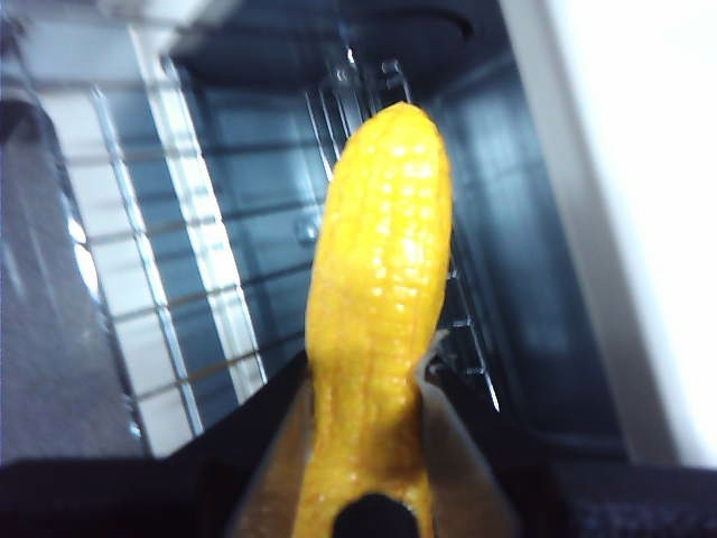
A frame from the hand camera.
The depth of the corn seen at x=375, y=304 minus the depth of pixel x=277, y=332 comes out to -14.0 centimetres.
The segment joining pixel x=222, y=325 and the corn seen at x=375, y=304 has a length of 14.3 centimetres.
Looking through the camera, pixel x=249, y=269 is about 25.1 centimetres away.
